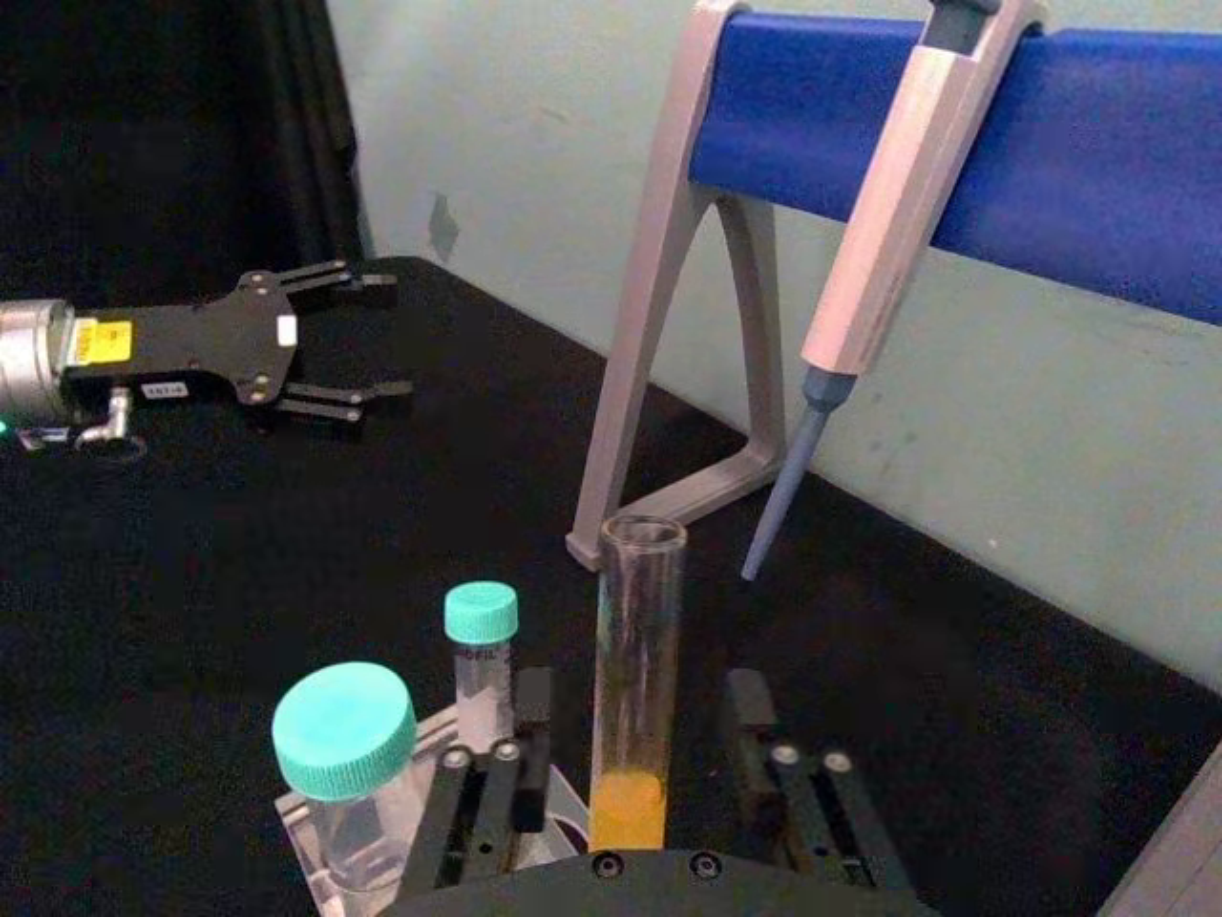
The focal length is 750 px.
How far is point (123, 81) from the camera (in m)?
0.756
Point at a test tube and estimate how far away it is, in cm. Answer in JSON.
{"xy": [482, 610], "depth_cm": 21.6}
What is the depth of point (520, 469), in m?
0.498
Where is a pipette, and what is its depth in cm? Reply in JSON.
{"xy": [969, 39], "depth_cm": 21.1}
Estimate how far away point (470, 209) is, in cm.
74.1
